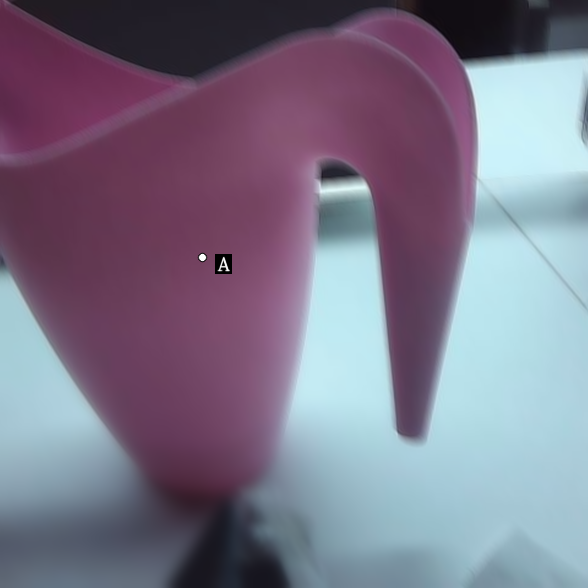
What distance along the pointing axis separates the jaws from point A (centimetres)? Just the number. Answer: 10
